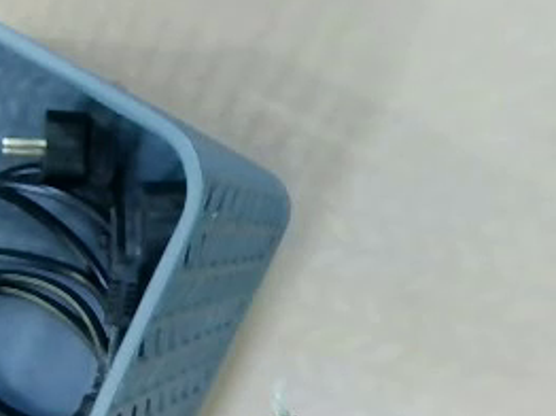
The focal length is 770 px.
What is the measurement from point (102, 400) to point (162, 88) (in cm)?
18.1

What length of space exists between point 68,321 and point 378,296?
0.147 metres

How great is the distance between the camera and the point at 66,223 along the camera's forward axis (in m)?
0.380

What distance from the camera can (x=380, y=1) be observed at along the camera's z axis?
1.118 ft

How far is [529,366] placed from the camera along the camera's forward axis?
1.044 feet

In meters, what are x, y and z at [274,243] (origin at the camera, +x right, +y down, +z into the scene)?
(-0.002, 0.016, 0.343)

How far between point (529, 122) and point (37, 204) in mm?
246

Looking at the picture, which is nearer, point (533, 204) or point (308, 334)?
point (533, 204)

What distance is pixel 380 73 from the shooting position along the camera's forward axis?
340 mm

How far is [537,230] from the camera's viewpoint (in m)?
0.318

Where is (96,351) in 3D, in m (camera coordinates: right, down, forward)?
(-0.083, 0.065, 0.342)

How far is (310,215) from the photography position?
0.350 metres

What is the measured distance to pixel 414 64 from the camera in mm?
336

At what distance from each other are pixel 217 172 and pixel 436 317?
0.134 meters

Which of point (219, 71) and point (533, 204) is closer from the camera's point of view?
point (533, 204)

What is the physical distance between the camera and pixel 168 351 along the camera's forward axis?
0.890ft

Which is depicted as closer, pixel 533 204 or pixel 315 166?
pixel 533 204

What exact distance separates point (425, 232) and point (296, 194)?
6.2cm

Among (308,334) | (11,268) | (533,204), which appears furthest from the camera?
(11,268)

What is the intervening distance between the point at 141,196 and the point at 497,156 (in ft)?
0.550

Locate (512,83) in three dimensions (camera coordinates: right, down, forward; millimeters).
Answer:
(102, -54, 322)

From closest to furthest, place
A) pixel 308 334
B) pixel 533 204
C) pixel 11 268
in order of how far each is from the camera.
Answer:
pixel 533 204, pixel 308 334, pixel 11 268

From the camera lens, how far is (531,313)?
318mm
